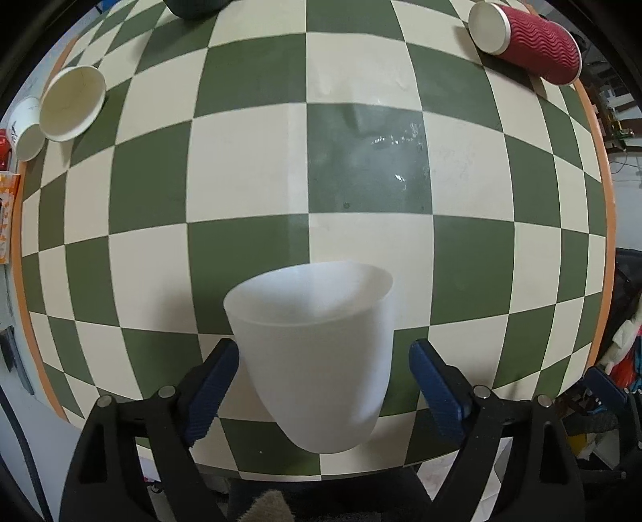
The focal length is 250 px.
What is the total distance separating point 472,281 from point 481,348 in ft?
0.19

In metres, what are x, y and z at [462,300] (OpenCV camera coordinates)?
(0.099, 0.020, 0.155)

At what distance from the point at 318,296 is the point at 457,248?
9.9 centimetres

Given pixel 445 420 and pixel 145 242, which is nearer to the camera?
pixel 445 420

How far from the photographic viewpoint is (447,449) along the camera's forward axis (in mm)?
177

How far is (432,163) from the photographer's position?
0.462ft

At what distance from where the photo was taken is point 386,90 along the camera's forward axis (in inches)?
5.21

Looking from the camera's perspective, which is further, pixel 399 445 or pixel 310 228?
pixel 399 445

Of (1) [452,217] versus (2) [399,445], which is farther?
(2) [399,445]

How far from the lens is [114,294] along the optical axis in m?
0.14

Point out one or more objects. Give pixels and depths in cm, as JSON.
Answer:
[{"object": "checkered tablecloth", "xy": [249, 169], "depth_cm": 13.8}]

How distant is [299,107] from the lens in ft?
0.44

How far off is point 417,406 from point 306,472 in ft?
0.39

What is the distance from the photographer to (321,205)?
0.14 metres

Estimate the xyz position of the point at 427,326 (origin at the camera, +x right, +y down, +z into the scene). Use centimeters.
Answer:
(7.2, 3.7, 15.6)

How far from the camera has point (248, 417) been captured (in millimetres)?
161

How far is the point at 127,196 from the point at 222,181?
8.4cm

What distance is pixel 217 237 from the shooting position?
14.3 cm
